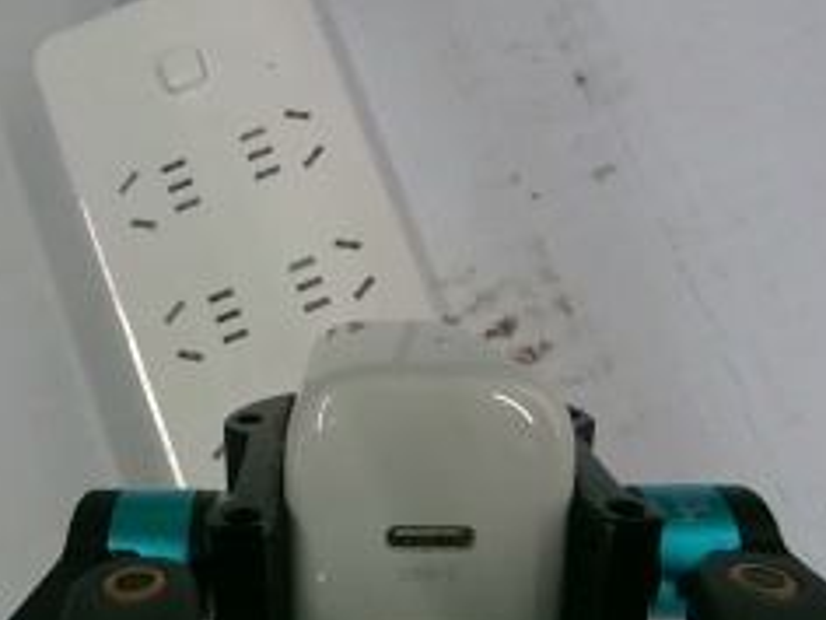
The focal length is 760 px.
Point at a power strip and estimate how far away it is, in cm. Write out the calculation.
Pixel: (246, 229)
Edge pixels: (102, 269), (380, 174)
Size in pixels = √((380 − 102)² + (269 − 174)²) = 294 px
Actual size ≈ 8.6 cm
Depth = focal length × actual size ÷ size in pixels = 760 × 8.6 ÷ 294 = 22.2 cm
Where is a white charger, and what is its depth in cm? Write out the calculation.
Pixel: (432, 432)
Edge pixels: (295, 567), (561, 567)
Size in pixels = 561 − 295 = 266 px
Actual size ≈ 2.9 cm
Depth = focal length × actual size ÷ size in pixels = 760 × 2.9 ÷ 266 = 8.3 cm
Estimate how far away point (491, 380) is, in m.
0.079
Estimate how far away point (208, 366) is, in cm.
22.0
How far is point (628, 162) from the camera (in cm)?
24.3
